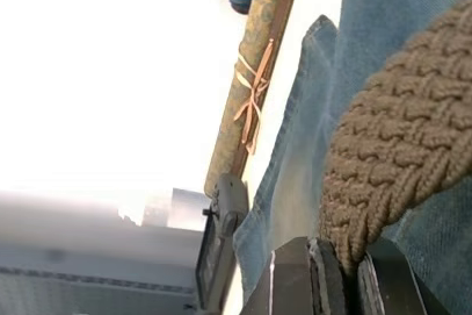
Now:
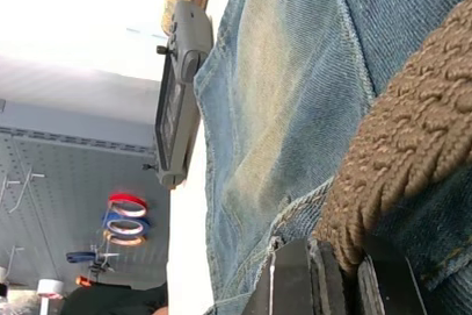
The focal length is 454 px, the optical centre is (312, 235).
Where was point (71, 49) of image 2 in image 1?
[126, 208]
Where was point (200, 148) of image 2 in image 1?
[235, 291]
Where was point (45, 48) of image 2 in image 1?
[106, 207]
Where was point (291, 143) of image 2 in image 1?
hidden
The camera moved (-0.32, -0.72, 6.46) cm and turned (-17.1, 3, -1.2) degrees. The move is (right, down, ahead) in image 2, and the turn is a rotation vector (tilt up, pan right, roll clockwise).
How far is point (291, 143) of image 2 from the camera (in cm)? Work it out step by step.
In image 1: hidden, so can't triangulate
Depth by eye ≈ 19.1 cm
